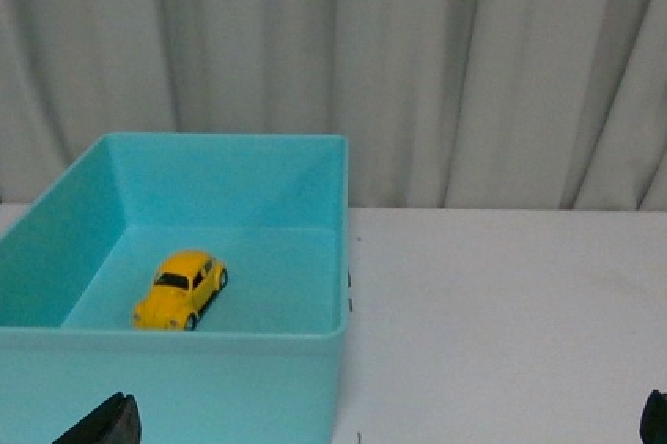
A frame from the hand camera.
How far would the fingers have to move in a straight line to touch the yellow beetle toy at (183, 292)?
16.0in.

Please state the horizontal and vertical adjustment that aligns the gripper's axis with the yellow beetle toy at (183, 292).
4.7in left and 7.6in down.

